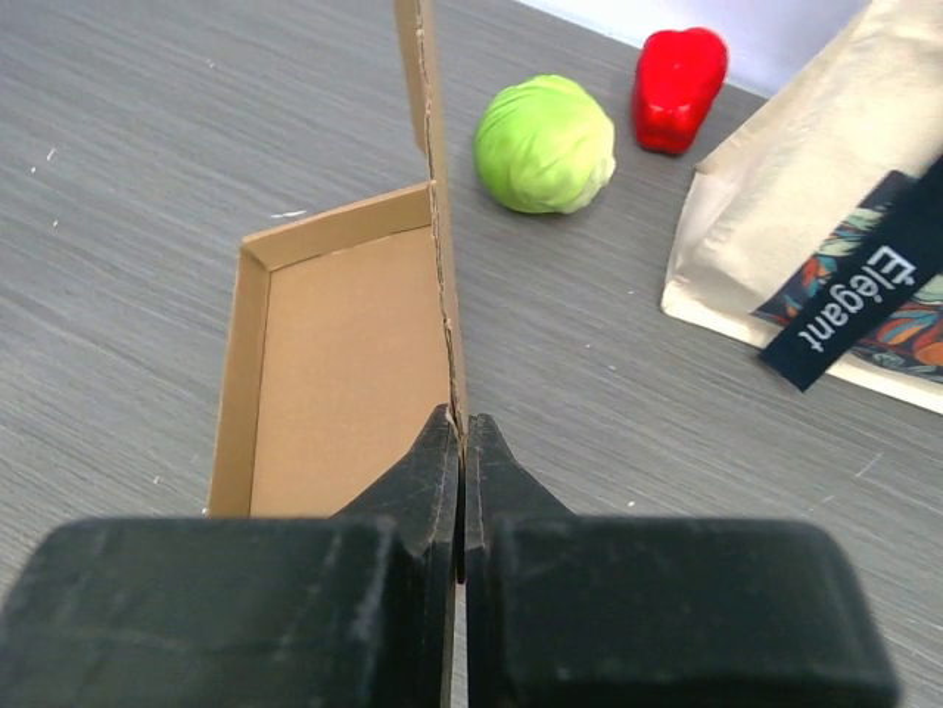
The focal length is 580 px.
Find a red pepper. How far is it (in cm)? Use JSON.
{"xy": [682, 65], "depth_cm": 44.0}
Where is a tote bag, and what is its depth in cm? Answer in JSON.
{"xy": [793, 191], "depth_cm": 30.4}
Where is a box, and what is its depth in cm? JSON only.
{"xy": [345, 347], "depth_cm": 34.1}
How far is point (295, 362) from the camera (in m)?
0.345
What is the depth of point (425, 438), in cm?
12.0
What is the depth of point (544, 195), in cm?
38.8
